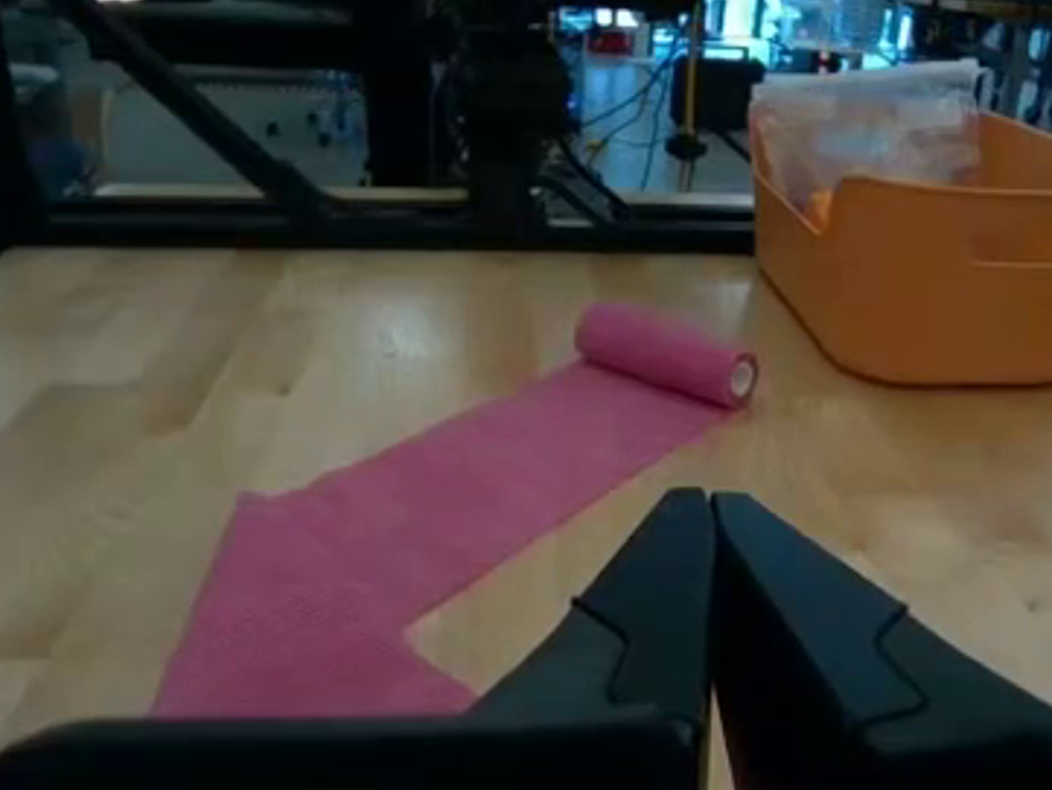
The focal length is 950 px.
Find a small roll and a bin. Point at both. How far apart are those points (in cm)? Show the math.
Small roll: pixel (651, 348), depth ≈ 51.2 cm
Bin: pixel (948, 278), depth ≈ 50.0 cm
Offset across the image ≈ 16.1 cm
Depth offset = 51.2 − 50.0 = 1.2 cm
Total distance = √(offset across the image² + depth offset²) = √(16.1² + 1.2²) = 16.1 cm
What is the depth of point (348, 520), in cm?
39.5
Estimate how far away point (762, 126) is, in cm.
67.3
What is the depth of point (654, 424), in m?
0.483
